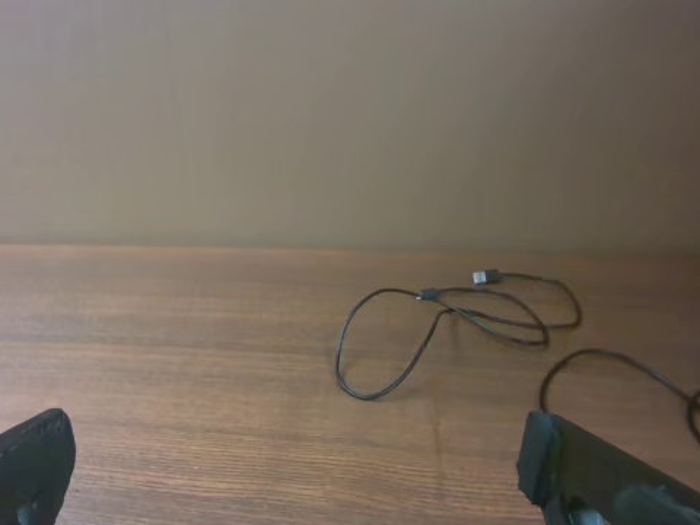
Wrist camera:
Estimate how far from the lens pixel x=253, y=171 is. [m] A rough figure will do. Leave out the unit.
0.61

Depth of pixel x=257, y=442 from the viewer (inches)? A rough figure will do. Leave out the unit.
13

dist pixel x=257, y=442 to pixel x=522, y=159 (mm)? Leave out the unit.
467

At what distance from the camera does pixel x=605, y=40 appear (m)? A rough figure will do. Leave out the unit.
0.55

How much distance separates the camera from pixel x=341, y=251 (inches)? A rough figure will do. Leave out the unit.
25

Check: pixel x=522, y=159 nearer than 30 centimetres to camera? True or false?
false

